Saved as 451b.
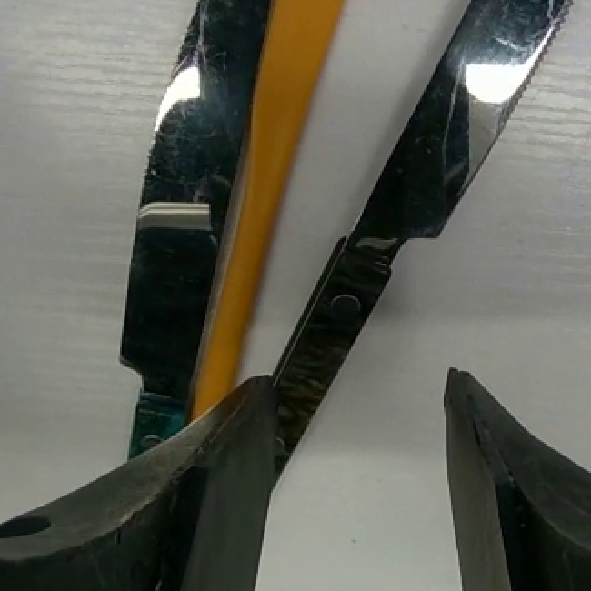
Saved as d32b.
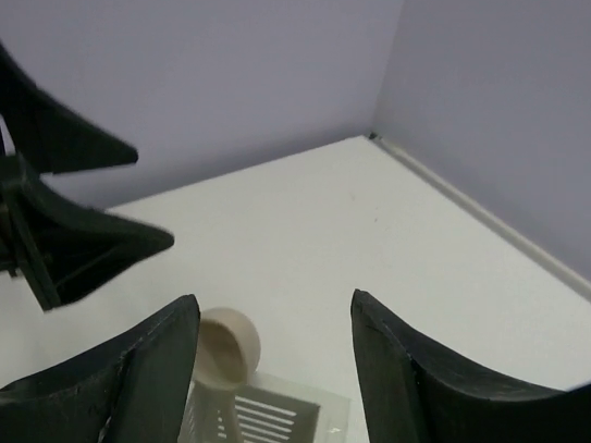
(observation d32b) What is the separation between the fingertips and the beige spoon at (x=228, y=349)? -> approximately 0.091 meters
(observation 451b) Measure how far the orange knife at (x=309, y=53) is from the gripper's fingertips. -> approximately 0.066 meters
